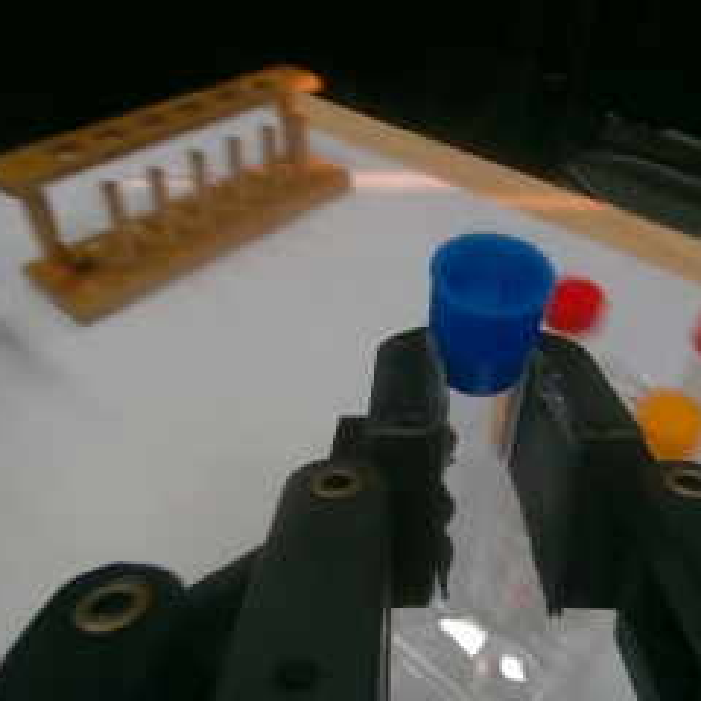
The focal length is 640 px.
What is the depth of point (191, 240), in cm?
42.9
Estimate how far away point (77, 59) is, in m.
1.087
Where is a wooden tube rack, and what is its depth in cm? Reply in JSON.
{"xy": [94, 273], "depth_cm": 40.0}
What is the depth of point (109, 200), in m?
0.370
